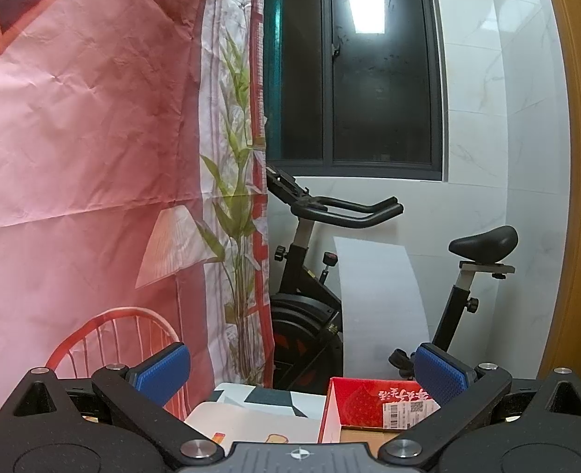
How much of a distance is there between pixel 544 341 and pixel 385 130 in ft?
3.589

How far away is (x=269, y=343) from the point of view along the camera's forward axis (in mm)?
1107

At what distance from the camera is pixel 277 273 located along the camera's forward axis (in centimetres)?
125.9

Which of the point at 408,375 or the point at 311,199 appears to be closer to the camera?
the point at 408,375

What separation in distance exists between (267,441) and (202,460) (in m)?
0.654

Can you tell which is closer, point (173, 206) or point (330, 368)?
point (173, 206)

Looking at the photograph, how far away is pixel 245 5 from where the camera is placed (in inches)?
33.80

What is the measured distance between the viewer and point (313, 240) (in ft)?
4.154

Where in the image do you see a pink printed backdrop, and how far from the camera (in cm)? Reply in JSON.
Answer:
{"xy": [51, 182], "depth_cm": 34.3}

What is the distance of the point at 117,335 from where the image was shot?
1.518 feet

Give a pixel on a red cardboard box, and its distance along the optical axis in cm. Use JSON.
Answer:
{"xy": [366, 407], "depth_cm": 60.1}

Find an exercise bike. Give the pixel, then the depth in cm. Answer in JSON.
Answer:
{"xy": [317, 275], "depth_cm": 124.1}

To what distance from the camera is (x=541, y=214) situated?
91.9 cm

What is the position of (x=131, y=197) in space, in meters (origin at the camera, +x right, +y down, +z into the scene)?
(-0.245, -0.063, 0.498)

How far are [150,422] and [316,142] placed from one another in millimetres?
1610

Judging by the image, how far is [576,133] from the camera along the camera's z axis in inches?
25.87

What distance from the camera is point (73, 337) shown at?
1.233ft

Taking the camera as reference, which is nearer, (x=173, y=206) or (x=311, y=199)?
(x=173, y=206)

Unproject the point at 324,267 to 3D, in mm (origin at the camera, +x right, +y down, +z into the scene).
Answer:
(122, 110, 1228)

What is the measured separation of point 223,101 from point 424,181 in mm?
918
